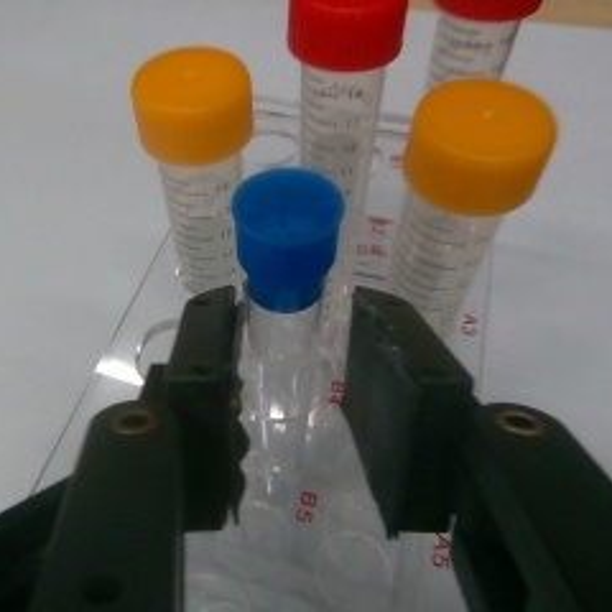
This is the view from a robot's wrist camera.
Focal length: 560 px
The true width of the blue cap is 12 millimeters.
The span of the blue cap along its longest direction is 19 millimeters.
